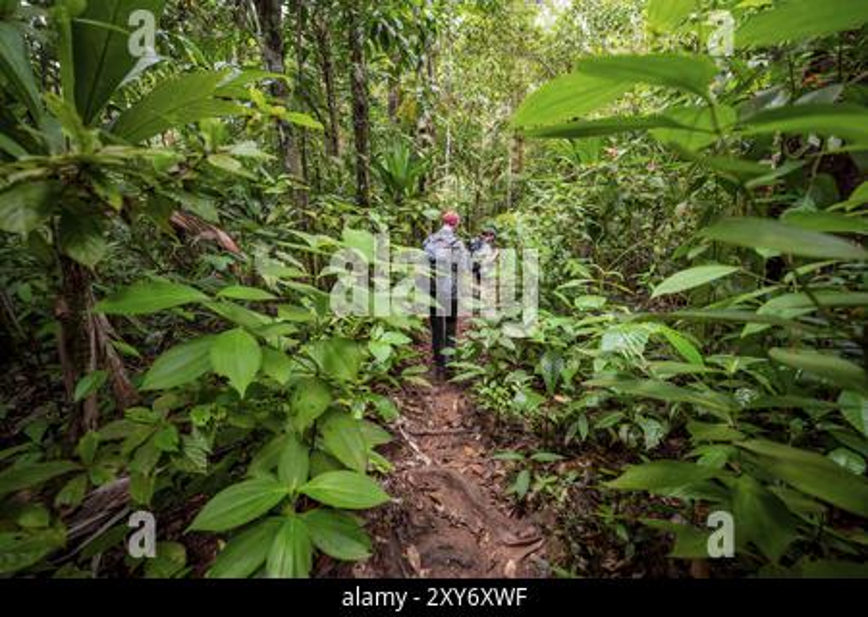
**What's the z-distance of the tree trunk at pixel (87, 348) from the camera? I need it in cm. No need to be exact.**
231 centimeters, roughly.

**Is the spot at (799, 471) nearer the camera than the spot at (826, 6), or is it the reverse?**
It's the spot at (826, 6).

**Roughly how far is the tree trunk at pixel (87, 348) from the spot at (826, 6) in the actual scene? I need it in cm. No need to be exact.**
Around 272 centimeters, point to point.

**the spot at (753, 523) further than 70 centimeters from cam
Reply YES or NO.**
YES

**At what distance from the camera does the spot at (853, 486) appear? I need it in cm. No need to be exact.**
Depth: 139 centimeters.

